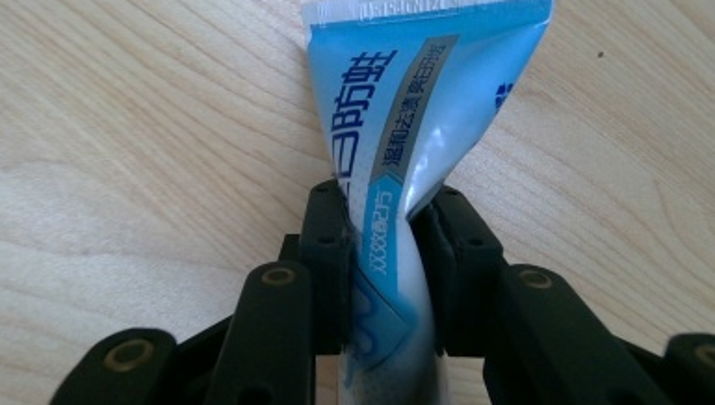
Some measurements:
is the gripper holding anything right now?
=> Yes, it's pinching a blue and white tube between its two black fingers.
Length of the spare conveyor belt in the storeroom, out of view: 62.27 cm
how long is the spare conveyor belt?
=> The spare conveyor belt is 62.27 cm long.
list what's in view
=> toothpaste tube, black gripper, wood-grain surface
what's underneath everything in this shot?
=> A light wood-grain surface is under the gripper and the item.
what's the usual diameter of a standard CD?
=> 12 cm
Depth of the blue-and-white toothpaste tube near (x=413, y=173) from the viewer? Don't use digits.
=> eight centimetres
